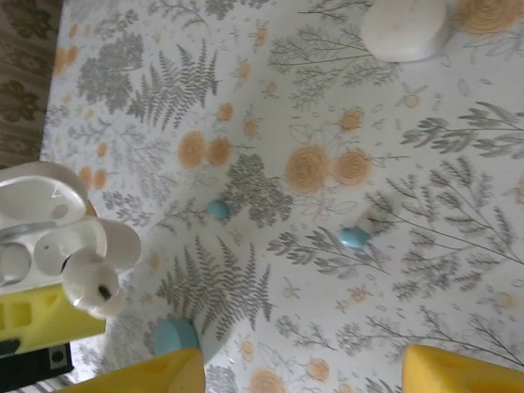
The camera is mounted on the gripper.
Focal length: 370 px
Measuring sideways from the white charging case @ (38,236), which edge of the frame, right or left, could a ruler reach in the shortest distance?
Left.
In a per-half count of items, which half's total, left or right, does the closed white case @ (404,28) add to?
Right.
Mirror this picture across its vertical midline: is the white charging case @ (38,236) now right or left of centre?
Right.
